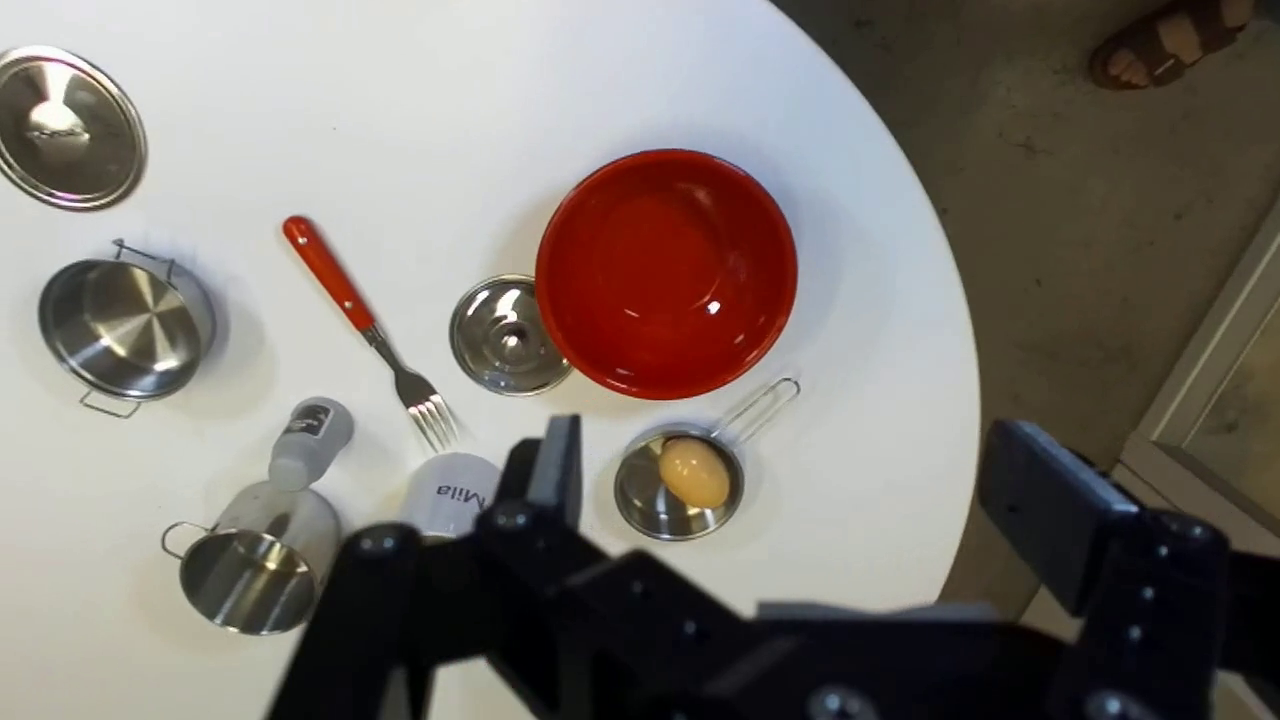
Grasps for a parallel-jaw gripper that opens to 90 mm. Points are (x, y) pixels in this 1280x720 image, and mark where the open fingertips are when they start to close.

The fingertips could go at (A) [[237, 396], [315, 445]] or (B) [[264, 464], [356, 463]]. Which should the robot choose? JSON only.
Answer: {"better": "B", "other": "finger_hits_object"}

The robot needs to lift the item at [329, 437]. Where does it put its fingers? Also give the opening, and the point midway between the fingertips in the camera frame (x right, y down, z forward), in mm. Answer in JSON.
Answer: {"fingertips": [[268, 425], [345, 471]], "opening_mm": 59, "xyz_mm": [-232, 59, 508]}

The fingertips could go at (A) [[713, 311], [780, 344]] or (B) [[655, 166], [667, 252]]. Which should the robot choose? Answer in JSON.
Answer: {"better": "A", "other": "too_narrow"}

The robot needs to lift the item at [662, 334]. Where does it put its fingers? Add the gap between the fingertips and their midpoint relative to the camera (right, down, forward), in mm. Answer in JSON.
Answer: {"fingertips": [[700, 255], [818, 254]], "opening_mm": 76, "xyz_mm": [76, -70, 473]}

